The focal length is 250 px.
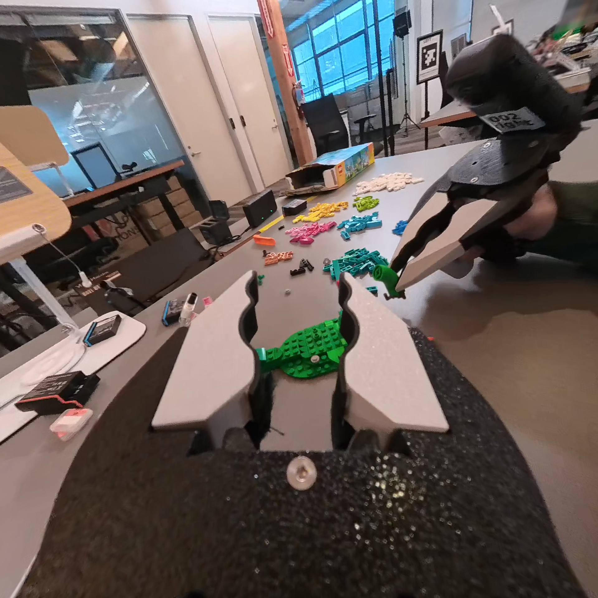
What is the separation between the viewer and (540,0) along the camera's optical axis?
360.7cm

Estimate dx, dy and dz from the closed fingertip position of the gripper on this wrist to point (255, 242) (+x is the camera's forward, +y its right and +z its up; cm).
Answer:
(39.4, -9.5, 10.8)

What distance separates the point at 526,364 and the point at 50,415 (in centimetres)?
46.0

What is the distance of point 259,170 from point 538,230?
5.213m

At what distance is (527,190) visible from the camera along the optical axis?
0.616 ft

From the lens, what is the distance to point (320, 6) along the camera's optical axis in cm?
448.0

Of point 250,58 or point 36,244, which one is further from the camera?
point 250,58

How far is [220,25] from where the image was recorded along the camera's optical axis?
3750 mm

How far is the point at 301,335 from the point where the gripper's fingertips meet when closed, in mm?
118

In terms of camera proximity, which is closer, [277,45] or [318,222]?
[318,222]

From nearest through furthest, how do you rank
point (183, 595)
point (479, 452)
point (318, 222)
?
point (183, 595), point (479, 452), point (318, 222)

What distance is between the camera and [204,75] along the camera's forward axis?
3.749 metres

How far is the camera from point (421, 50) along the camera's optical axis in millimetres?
2155

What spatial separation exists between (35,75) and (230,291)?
4300 millimetres

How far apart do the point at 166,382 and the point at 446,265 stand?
24.4 cm

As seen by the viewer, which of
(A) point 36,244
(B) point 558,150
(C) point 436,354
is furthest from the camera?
(A) point 36,244

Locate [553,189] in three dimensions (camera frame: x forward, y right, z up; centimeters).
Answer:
(21.5, 21.9, 9.4)

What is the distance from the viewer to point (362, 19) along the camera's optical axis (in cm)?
459.1

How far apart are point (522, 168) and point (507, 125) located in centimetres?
4.6

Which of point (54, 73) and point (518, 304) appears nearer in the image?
point (518, 304)

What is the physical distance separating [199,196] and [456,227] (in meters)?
4.511

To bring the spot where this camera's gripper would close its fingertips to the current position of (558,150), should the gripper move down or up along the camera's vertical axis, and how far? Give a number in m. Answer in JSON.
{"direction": "up", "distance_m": 0.096}

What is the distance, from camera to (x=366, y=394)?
0.069 meters

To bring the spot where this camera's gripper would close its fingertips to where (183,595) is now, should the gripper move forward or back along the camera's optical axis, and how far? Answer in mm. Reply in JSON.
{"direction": "back", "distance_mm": 116}

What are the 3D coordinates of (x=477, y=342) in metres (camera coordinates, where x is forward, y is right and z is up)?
(0.207, 0.147, -0.036)

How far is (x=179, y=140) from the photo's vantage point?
361.1 centimetres

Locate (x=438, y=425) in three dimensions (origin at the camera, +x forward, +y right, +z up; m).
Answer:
(0.062, 0.034, -0.031)
